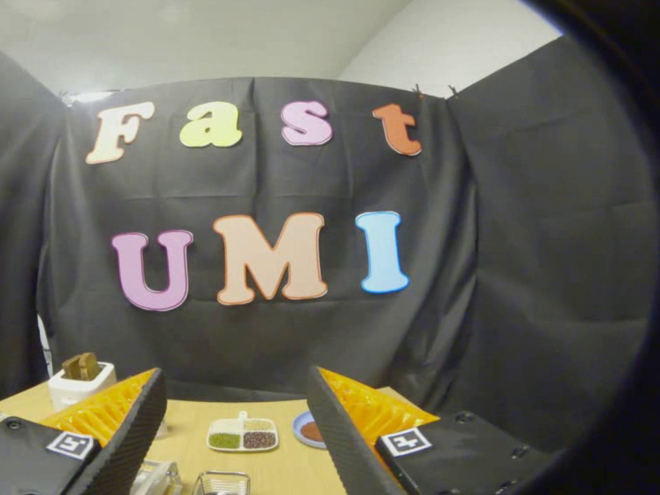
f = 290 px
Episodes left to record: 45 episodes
Which object, the divided dish @ (243, 436) or the spot @ (80, 383), has more distance to the camera? the divided dish
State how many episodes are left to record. There are 45 episodes left to record.
What is the depth value of the surface at (89, 116), in centimetres? Round it. 86 cm
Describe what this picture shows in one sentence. An open gripper with orange and black fingers faces a light wooden table holding a toaster with bread, a divided dish of grains or beans and other small items, in front of a black curtain with colourful letters spelling "Fast UMI".
Checking: how far is the surface at (414, 251) from my camera right now, in centimetres? Round it. 104 cm
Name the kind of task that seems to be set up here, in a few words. Tabletop food handling with a gripper
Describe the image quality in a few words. Evenly lit, slightly soft, wide-angle view
